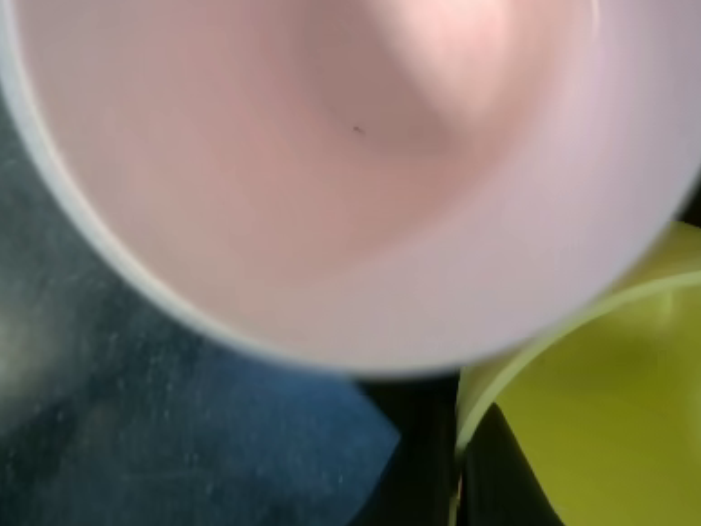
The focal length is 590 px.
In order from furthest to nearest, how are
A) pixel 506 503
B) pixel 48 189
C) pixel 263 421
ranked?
pixel 263 421
pixel 48 189
pixel 506 503

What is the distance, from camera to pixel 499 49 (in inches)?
4.85

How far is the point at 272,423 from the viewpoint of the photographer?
0.609 feet

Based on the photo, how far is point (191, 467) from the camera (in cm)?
19.2

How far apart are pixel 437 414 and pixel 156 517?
0.147 metres

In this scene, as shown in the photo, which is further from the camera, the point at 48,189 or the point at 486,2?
the point at 48,189

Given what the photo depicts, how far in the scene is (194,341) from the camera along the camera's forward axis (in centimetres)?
17.6

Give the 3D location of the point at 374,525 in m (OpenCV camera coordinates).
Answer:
(0.003, 0.029, 0.065)

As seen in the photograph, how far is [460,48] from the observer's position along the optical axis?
4.94 inches

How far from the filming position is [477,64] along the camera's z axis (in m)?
0.126

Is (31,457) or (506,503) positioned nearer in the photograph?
(506,503)

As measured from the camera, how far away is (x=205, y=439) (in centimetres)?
18.8

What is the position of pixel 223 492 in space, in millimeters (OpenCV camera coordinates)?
(-40, 74, 195)

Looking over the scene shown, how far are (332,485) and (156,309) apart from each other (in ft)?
0.260

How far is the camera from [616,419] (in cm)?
14.1

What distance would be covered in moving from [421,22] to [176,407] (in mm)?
130

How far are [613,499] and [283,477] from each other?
10.6 centimetres

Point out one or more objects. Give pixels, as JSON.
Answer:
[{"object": "pale pink plastic cup", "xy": [368, 133]}]
